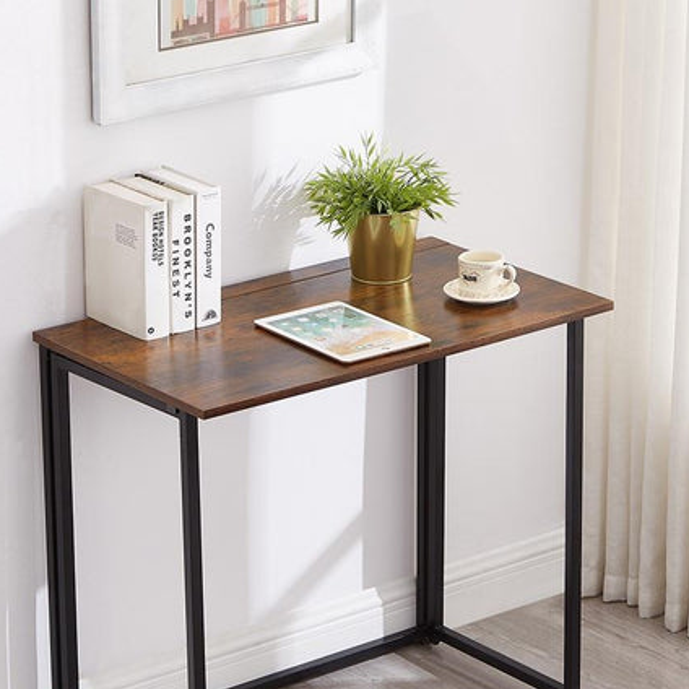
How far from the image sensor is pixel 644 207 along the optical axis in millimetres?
3979

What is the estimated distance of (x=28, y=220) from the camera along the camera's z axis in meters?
3.33

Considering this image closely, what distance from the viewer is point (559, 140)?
404 centimetres

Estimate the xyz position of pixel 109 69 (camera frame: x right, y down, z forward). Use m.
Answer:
(-0.40, -0.47, 3.31)

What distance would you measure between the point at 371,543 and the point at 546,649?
0.45 meters

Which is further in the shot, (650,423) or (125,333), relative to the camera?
(650,423)

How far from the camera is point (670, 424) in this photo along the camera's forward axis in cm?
405

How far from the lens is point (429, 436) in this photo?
3.96m

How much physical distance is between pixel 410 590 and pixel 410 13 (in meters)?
1.22

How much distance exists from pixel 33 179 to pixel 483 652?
54.8 inches

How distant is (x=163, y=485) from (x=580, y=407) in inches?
31.5

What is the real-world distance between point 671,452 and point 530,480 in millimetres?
354

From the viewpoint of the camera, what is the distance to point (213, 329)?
3.40 metres

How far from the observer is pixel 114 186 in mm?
3350

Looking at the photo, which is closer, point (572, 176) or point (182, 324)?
point (182, 324)

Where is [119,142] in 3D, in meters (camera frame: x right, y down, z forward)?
(-0.40, -0.36, 3.40)

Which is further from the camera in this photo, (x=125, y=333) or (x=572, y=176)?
(x=572, y=176)

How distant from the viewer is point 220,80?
136 inches

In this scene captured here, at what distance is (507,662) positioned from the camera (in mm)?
3909

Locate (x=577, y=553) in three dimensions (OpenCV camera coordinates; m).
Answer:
(0.45, 0.40, 3.69)

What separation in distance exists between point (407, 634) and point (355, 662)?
16 cm
